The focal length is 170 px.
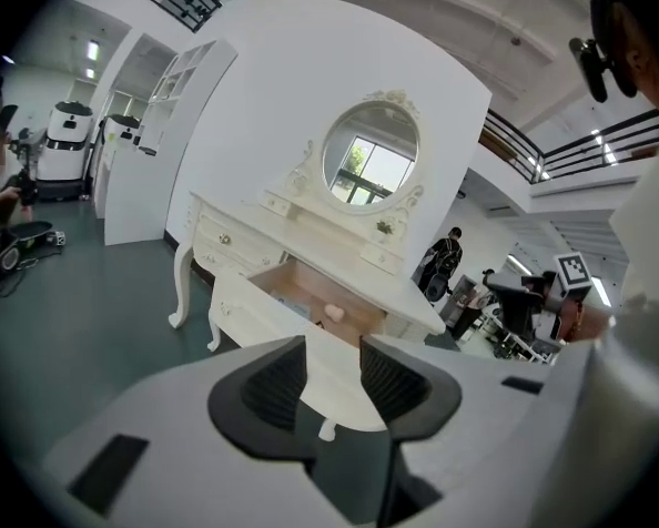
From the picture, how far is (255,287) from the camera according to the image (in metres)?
0.260

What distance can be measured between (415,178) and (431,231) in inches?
10.48

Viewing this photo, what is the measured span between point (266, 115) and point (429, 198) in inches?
42.11

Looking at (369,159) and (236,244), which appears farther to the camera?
(369,159)

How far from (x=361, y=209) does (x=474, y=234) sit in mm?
3685

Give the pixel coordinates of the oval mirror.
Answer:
(371, 153)

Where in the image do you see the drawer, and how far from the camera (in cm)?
[252, 308], 24.8 cm

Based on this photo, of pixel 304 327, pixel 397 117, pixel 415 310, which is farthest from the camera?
pixel 397 117

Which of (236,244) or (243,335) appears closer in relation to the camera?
(243,335)

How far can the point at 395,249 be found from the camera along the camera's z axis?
74.1cm

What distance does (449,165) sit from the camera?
2.054ft

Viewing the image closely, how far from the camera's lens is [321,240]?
668 mm

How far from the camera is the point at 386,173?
72.4 centimetres

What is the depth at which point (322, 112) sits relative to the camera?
0.697 metres

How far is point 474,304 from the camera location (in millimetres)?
2808

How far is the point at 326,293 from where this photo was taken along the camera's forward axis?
1.627 feet

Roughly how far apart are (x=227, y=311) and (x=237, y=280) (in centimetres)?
5.9

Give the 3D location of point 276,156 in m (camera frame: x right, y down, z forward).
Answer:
(-0.305, -0.607, 0.827)

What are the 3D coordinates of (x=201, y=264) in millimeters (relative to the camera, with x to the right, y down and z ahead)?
(-474, 6, 537)
